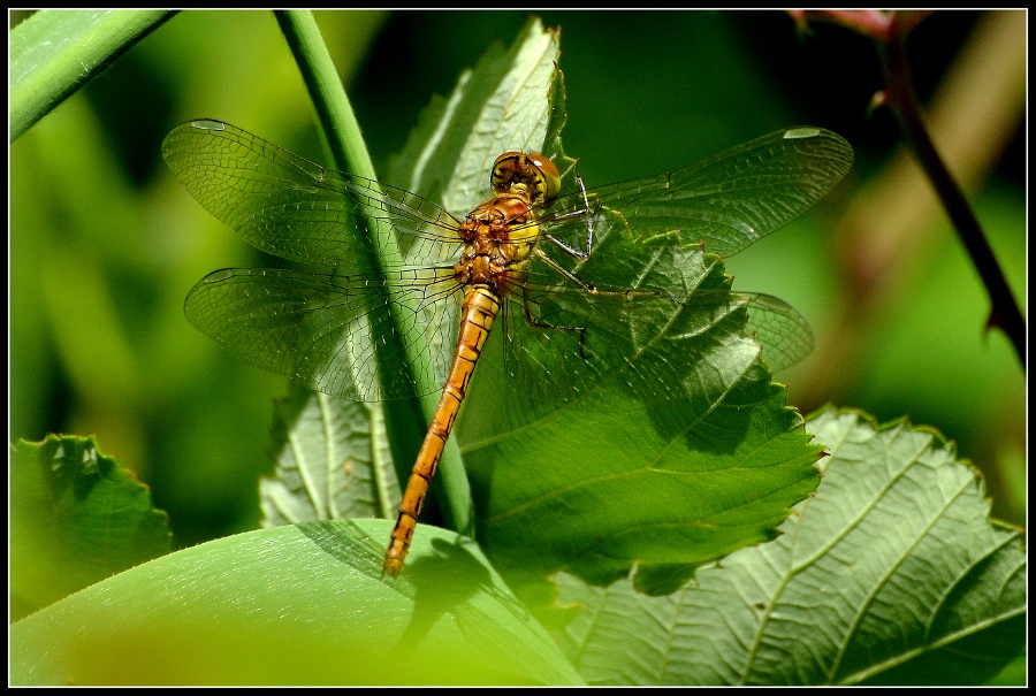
Question: What would the dragonfly measure tip to tip? Round it.
Answer: 6 centimetres

Question: Say the depth of the dragonfly. Round it.
Answer: 12 centimetres

